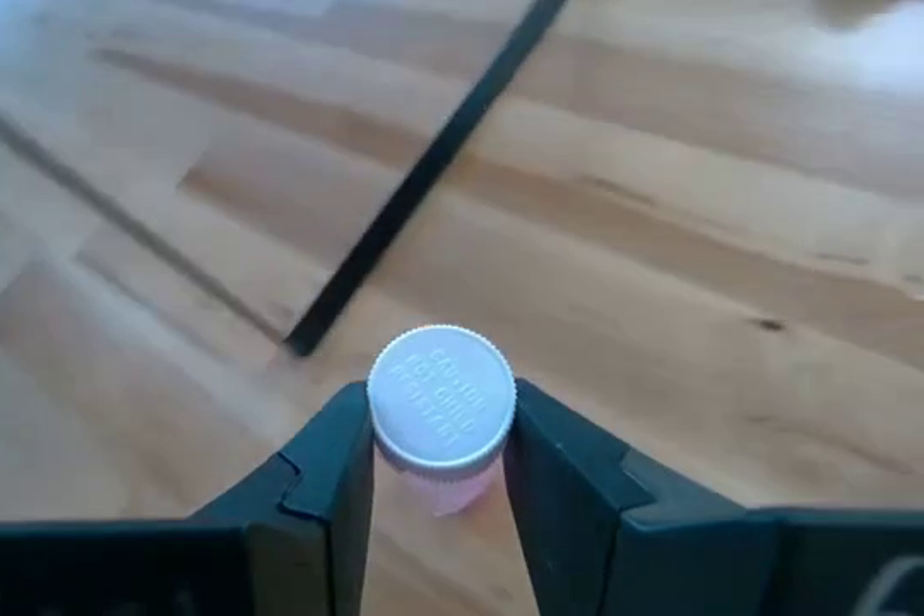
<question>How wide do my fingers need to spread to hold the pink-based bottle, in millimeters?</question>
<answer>27 millimetres.</answer>
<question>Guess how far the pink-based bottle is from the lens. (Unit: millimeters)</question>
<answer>95 millimetres.</answer>
